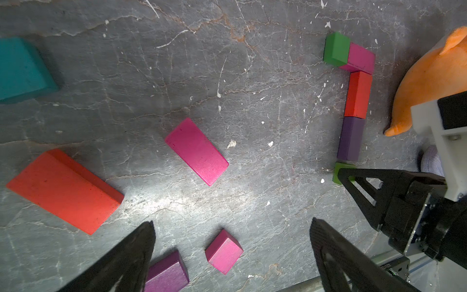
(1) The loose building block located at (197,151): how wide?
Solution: Something like 0.028 m.
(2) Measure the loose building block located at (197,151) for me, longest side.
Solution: 0.060 m or so.
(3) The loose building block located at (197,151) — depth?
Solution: 0.151 m or so.
